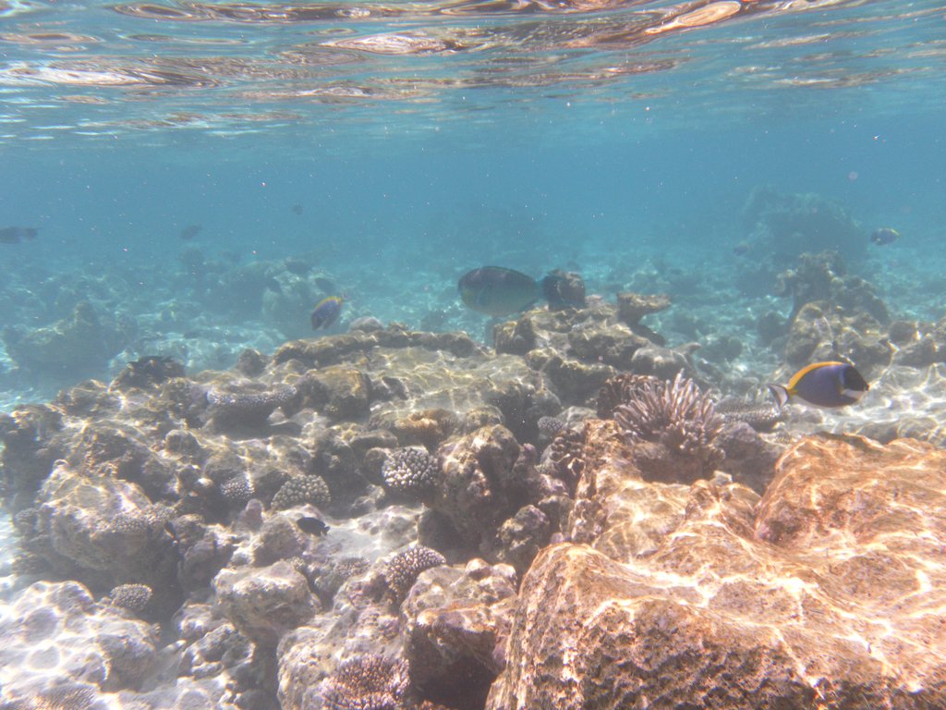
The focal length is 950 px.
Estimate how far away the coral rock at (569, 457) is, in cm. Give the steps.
Opposite edges: (572, 427), (569, 487)
Real size ≈ 11.4 cm
Apparent size = √((572 − 569)² + (487 − 427)²) = 60 px
Depth = focal length × real size / apparent size = 950 × 11.4 / 60 = 180.5 cm
